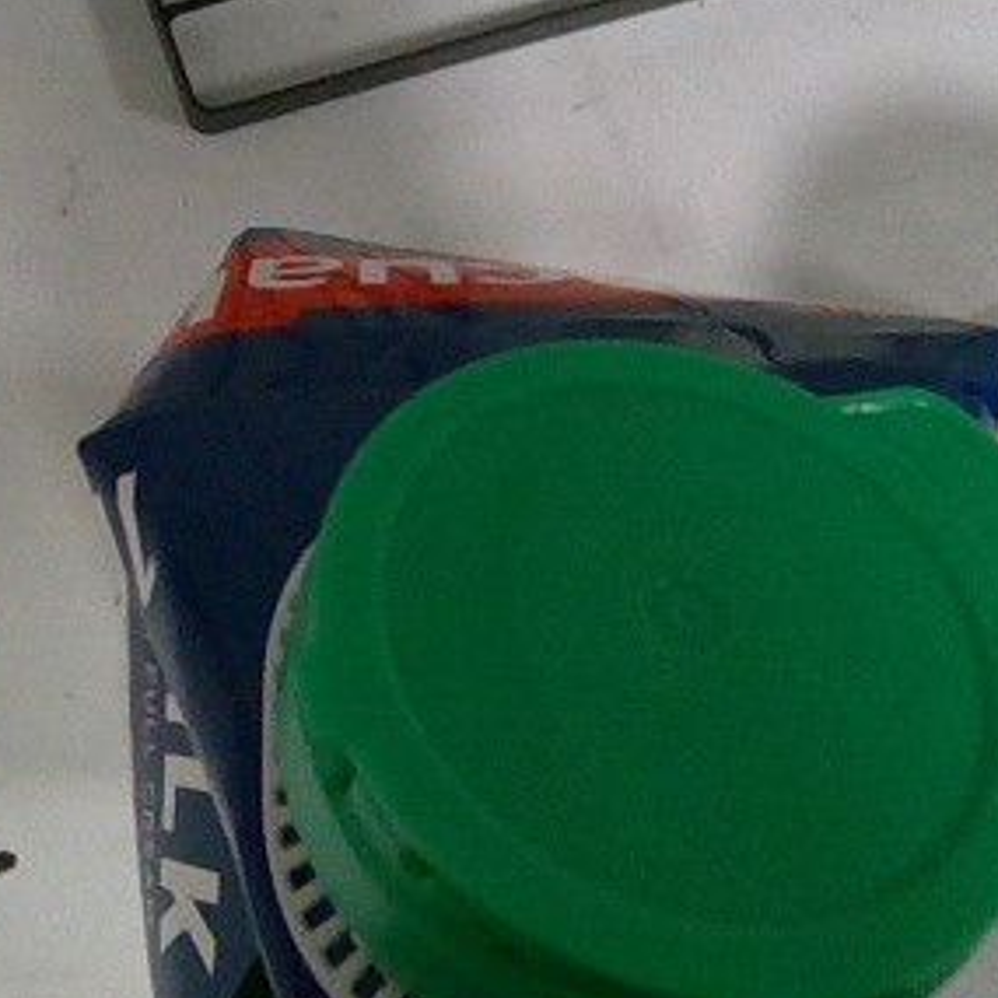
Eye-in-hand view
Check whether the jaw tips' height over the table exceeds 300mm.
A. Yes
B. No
B
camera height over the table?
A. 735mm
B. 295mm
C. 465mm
B
